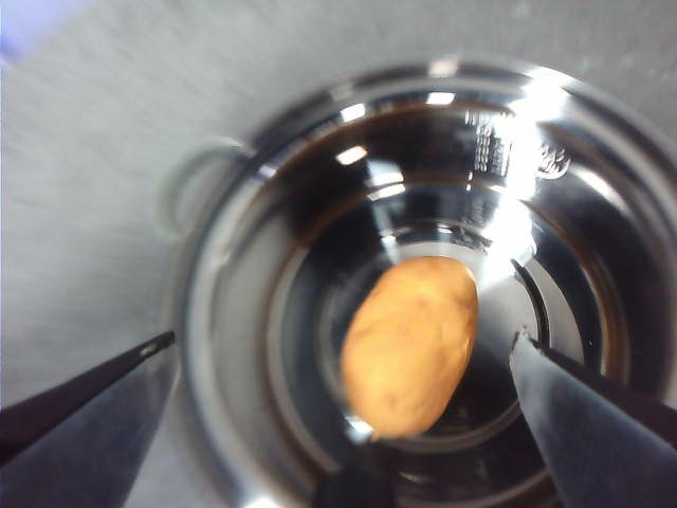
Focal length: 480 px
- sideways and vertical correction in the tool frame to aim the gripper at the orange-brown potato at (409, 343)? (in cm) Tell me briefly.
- You'd move 2.9 centimetres right and 4.5 centimetres down.
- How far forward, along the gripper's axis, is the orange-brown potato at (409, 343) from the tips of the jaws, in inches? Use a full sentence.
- The fingertips would draw even with the orange-brown potato at (409, 343) after a forward move of 2.8 inches.
